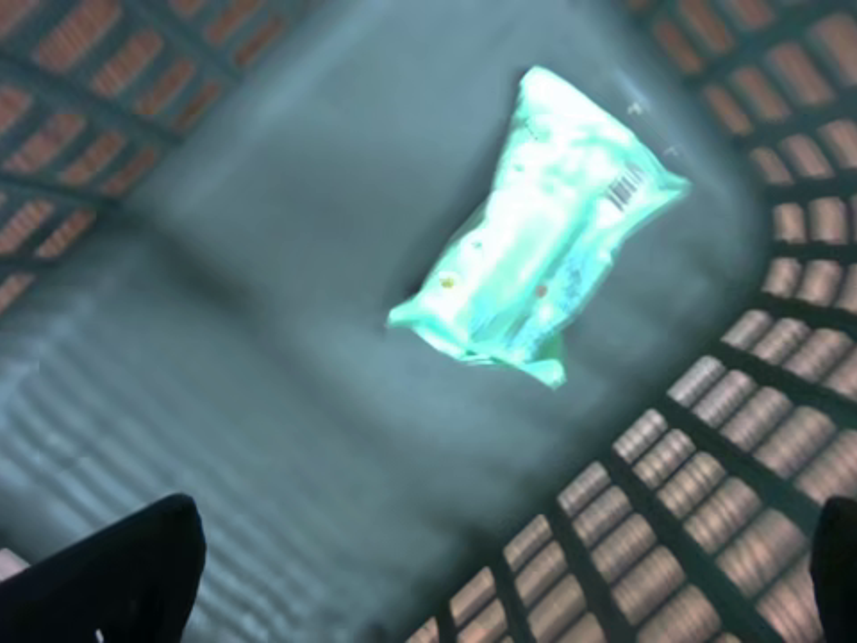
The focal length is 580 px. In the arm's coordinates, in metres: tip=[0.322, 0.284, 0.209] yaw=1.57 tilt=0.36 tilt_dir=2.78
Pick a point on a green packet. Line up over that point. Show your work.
Green packet: at (581, 184)
Going straight down, the gripper lands at: (446, 353)
Error right in the picture ≈ 0.057 m
Error up in the picture ≈ 0.074 m
Picture right, in the arm's axes = (cos(yaw), sin(yaw)) = (cos(1.57), sin(1.57)) = (0.001, 1.000)
Picture up, in the arm's axes = (-sin(yaw), cos(yaw)) = (-1.000, 0.001)
Move = error right * picture right + error up * picture up = 0.057 * (0.001, 1.000) + 0.074 * (-1.000, 0.001) = (-0.074, 0.057) m
New position = tip + move = (0.322, 0.284) + (-0.074, 0.057) = (0.248, 0.341) m
Length of the move = sqrt((-0.074)^2 + 0.057^2) = 0.093 m
Lined up before the move (within 0.02 m)? 0.093 >= 0.02, so no
